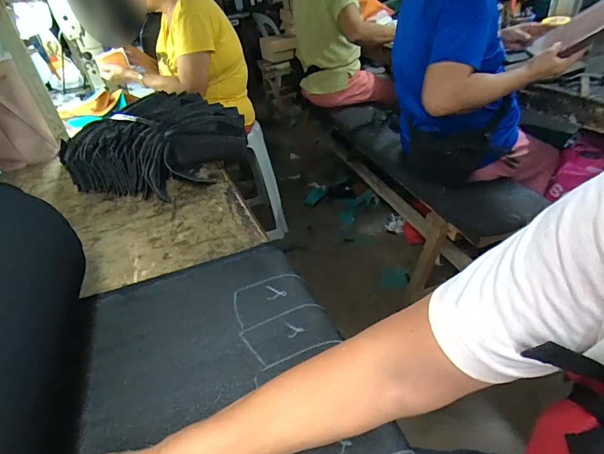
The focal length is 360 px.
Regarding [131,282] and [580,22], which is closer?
[131,282]

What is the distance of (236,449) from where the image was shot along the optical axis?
291 mm

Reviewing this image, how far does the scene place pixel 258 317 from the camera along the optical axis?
51.6 cm

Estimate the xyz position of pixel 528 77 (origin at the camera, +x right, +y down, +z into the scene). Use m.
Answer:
(0.523, -0.346, 0.840)

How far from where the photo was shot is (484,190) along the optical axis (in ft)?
3.592

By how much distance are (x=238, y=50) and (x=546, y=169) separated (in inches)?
45.93

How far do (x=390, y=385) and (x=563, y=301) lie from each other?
13.9cm

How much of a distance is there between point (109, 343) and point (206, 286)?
0.155 m

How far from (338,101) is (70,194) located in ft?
4.203

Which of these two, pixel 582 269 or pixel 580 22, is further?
pixel 580 22

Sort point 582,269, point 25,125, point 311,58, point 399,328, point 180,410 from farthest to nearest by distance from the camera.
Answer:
point 311,58, point 25,125, point 180,410, point 399,328, point 582,269

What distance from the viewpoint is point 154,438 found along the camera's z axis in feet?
1.317

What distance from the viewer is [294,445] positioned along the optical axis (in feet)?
0.960

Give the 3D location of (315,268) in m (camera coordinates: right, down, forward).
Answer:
(0.062, 0.188, 1.635)

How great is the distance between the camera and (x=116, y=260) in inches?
25.91

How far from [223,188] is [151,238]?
0.199 meters

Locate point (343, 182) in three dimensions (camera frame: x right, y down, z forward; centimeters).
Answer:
(24.6, -26.3, 213.8)

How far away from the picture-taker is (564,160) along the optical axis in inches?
48.11

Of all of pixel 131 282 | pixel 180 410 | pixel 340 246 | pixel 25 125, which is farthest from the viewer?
pixel 340 246

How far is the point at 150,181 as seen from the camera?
29.59 inches

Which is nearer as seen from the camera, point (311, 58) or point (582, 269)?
point (582, 269)

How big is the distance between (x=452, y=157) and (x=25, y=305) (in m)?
1.000

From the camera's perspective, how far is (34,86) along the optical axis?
3.110ft
